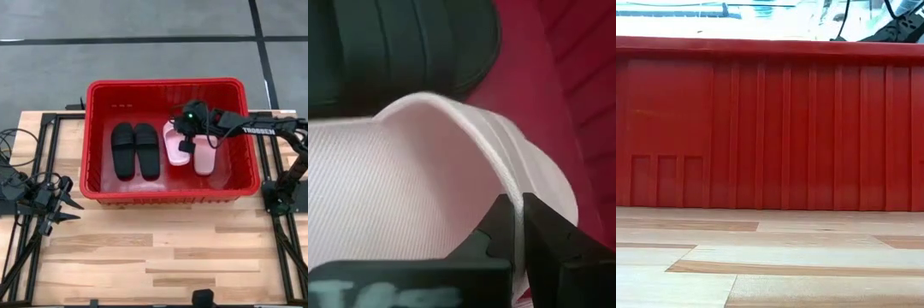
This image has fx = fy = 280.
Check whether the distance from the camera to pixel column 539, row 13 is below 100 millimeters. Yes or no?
no
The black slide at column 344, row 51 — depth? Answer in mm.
That's 152 millimeters.
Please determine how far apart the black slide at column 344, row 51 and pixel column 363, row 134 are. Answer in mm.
About 45 millimeters apart.
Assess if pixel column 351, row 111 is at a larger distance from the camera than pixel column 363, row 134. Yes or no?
yes
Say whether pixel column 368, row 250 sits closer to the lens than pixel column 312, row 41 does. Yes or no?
yes
